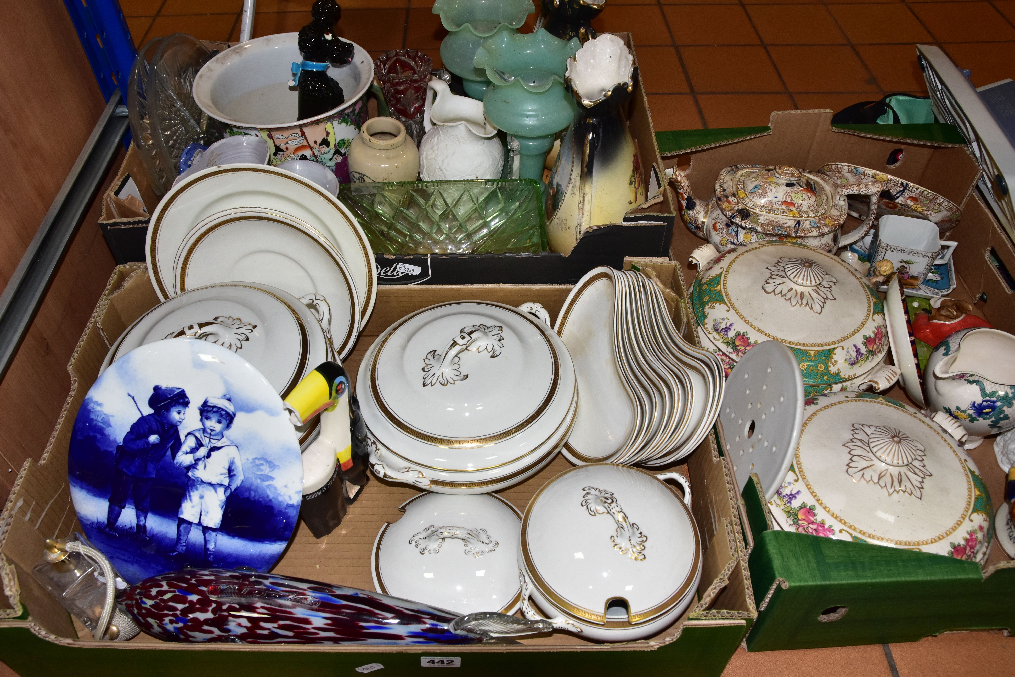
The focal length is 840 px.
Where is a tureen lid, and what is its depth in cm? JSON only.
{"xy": [883, 479], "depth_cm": 71.5}
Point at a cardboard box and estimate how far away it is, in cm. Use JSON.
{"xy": [489, 268], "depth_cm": 88.1}
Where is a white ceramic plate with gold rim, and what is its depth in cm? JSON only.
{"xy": [263, 197], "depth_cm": 81.8}
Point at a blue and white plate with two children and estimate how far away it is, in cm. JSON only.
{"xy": [184, 462], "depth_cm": 65.3}
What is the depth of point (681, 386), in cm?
70.5
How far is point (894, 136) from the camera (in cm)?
107.3
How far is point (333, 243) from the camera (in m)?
0.829
